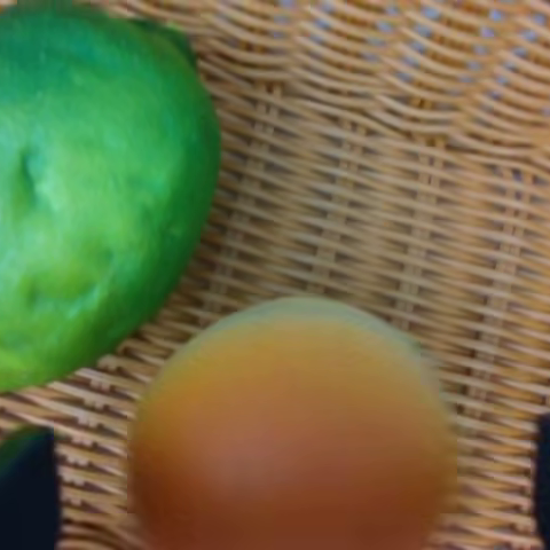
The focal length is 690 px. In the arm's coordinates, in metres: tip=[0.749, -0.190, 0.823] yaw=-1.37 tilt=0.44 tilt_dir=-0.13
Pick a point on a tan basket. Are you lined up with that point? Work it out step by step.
Tan basket: pixel (432, 166)
Going straight down, the gripper lands at: (291, 448)
Offset right in the image ≈ 0.054 m
Offset up in the image ≈ 0.066 m
Image right, in the arm's axes = (cos(yaw), sin(yaw)) = (cos(-1.37), sin(-1.37)) = (0.199, -0.980)
Image up, in the arm's axes = (-sin(yaw), cos(yaw)) = (0.980, 0.199)
Move = offset right × image right + offset up × image up = 0.054 × (0.199, -0.980) + 0.066 × (0.980, 0.199) = (0.075, -0.040) m
New position = tip + move = (0.749, -0.190) + (0.075, -0.040) = (0.824, -0.230) m
Distance to move = √(0.075² + (-0.040)²) = 0.085 m
Lined up (within 0.02 m)? 0.085 ≥ 0.02, so no
